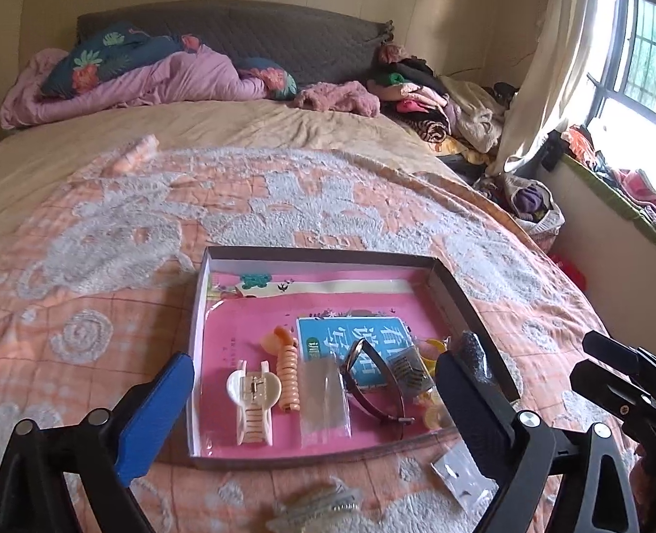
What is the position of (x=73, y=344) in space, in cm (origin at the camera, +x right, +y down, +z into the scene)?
(-25.0, 7.6, 21.3)

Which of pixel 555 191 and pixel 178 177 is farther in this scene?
pixel 555 191

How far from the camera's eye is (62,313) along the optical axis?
0.225m

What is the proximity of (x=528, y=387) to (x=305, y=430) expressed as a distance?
0.275 metres

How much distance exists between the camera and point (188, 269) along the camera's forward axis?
32.7cm

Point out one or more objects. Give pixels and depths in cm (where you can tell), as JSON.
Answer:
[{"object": "tray", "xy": [466, 304], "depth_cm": 34.6}, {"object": "orange spiral hair tie", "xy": [287, 378]}, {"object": "bed", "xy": [116, 215], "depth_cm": 37.9}]

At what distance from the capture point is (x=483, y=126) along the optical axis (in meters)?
1.439

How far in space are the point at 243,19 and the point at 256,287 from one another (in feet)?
6.219

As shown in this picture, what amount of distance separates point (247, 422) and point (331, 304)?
0.566ft

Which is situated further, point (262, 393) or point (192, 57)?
point (192, 57)

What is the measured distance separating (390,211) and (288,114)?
0.760 metres

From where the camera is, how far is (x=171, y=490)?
0.498 ft

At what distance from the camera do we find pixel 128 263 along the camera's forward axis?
0.312 m

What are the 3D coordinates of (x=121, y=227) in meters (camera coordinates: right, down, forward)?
(-0.296, -0.059, 0.362)

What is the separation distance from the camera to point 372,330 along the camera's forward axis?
0.317 m

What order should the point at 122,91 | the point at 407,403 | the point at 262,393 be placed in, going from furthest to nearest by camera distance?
the point at 122,91 > the point at 407,403 > the point at 262,393

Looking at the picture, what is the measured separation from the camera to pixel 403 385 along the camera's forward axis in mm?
254

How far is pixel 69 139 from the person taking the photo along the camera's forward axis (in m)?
0.649
